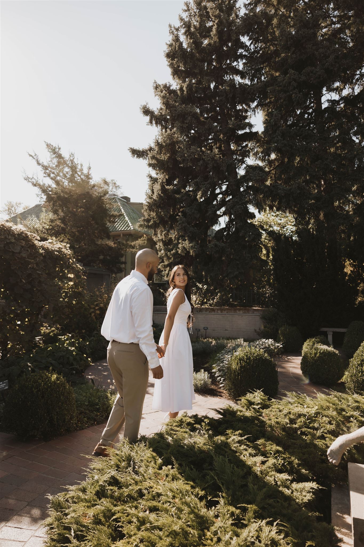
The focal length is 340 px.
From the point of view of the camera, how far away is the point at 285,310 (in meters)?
12.1

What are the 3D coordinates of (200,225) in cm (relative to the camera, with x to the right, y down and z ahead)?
(86, -220, 1565)

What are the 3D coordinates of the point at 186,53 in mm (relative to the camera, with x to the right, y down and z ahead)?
(218, -9967, 15664)

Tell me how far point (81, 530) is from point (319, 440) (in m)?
2.10

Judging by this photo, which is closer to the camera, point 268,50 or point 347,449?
point 347,449

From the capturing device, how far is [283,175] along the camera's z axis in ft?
48.7

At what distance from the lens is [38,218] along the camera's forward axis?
86.7ft

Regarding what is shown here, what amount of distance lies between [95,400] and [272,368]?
2855mm

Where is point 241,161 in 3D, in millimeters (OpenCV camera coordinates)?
(2628, -4967, 15305)

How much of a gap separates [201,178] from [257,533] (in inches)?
560

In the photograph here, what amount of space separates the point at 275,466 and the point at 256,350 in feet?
11.3

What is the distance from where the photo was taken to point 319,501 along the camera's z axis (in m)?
2.68

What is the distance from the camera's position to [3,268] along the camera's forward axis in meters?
5.49

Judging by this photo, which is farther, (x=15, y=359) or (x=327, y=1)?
(x=327, y=1)

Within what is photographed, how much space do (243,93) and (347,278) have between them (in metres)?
9.09

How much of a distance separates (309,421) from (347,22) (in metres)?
17.6

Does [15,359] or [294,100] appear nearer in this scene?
[15,359]

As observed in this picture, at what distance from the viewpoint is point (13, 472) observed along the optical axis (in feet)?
10.7

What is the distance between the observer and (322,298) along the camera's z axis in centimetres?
1149

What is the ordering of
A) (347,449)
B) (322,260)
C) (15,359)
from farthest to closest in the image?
(322,260) → (15,359) → (347,449)

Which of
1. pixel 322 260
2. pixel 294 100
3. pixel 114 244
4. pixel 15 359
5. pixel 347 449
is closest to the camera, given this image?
pixel 347 449

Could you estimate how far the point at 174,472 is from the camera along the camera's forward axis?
2.33 m

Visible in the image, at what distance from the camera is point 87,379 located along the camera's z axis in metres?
6.46
